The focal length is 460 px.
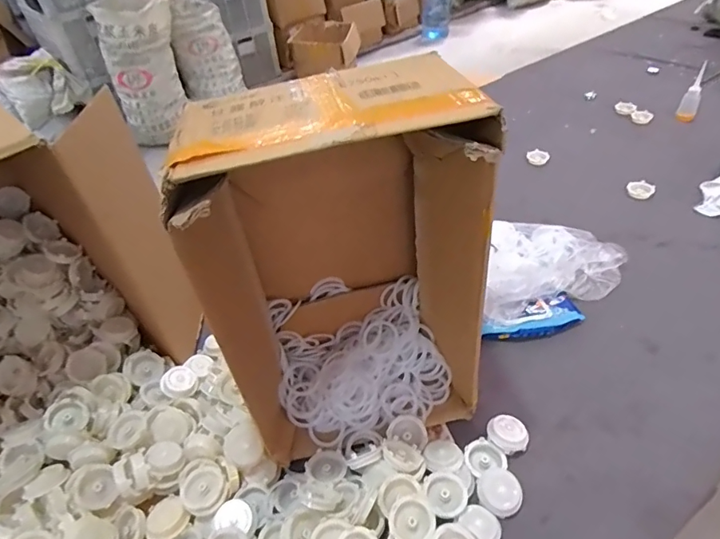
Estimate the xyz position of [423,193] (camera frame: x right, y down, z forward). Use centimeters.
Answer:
(8.2, -9.9, 59.4)

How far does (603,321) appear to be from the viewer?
84.4 centimetres

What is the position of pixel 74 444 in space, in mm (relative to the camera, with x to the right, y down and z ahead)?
(-406, 249, 652)

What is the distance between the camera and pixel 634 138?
136.1cm

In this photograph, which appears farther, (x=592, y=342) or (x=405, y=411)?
(x=592, y=342)

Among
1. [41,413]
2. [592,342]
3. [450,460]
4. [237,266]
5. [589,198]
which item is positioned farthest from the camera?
[589,198]

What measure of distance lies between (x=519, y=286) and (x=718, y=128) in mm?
986

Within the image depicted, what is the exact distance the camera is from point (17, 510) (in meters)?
0.61

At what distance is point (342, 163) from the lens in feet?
2.02

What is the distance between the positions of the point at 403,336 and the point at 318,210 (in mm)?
246

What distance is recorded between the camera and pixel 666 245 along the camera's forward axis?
3.284ft

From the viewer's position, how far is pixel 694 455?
646 millimetres

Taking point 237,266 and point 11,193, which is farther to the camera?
point 11,193

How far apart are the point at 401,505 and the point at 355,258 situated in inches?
14.55

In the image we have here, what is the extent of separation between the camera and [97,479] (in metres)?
0.64

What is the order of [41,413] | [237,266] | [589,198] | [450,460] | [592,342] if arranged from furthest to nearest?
1. [589,198]
2. [592,342]
3. [41,413]
4. [450,460]
5. [237,266]

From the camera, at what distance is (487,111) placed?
0.41 meters

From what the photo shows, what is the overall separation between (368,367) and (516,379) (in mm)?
254

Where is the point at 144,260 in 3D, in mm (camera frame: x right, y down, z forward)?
(-404, -17, 858)

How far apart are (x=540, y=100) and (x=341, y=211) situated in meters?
1.22

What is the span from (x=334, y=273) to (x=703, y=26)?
2.34 meters

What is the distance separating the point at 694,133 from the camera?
133.9 centimetres

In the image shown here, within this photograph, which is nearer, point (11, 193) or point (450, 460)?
point (450, 460)
